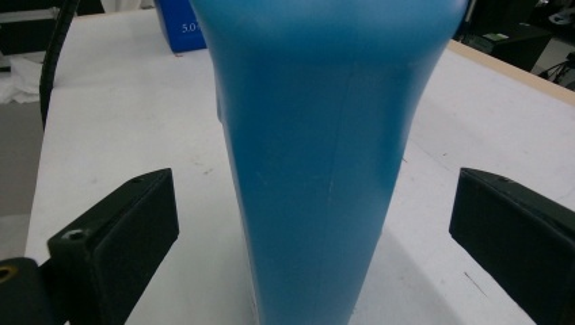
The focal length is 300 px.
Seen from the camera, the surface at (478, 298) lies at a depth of 0.167 meters.
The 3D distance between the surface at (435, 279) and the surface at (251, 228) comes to 0.151 meters.
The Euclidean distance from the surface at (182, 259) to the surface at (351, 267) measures 0.133 meters.
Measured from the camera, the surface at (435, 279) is 0.175 meters away.
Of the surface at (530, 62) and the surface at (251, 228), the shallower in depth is the surface at (251, 228).
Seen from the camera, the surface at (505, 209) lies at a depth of 0.075 meters.
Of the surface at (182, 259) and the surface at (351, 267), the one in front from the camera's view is the surface at (351, 267).
